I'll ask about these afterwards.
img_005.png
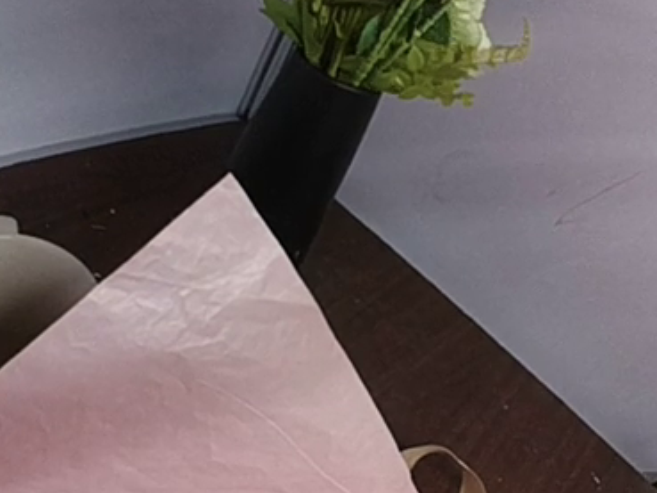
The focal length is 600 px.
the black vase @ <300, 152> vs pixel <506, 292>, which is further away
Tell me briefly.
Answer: Probably pixel <506, 292>.
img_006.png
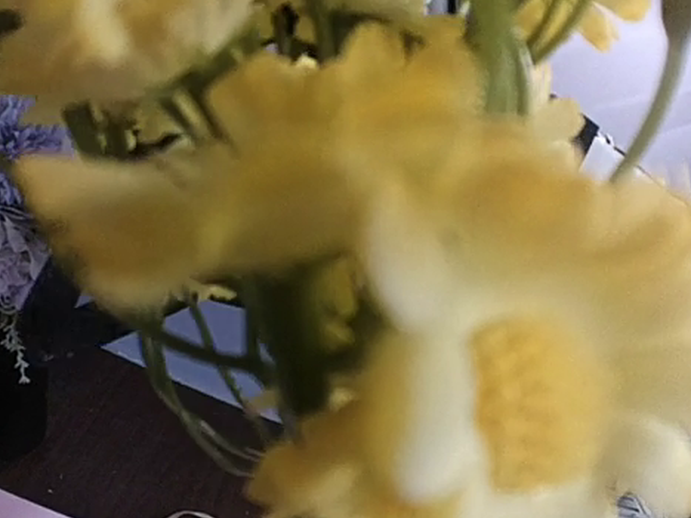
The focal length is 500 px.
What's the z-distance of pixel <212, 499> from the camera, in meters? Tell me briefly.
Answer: Roughly 0.472 meters.
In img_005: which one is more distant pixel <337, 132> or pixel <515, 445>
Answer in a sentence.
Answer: Pixel <515, 445> is more distant.
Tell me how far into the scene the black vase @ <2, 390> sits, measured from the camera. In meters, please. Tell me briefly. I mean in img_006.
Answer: 0.369 meters, roughly.
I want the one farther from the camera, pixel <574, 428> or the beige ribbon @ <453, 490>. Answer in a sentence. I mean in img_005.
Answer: It would be pixel <574, 428>.
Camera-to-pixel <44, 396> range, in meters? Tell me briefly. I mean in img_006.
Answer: About 0.426 meters.
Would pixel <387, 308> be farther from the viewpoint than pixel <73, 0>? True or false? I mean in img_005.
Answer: True
